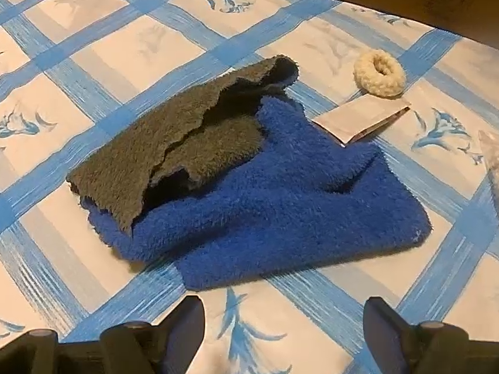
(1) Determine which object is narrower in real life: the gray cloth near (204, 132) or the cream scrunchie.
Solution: The cream scrunchie
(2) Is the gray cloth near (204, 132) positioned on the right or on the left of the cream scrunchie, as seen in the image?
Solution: Left
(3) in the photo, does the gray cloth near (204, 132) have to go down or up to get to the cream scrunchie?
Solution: Up
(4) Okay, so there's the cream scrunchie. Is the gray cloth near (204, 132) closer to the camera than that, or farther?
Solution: Closer
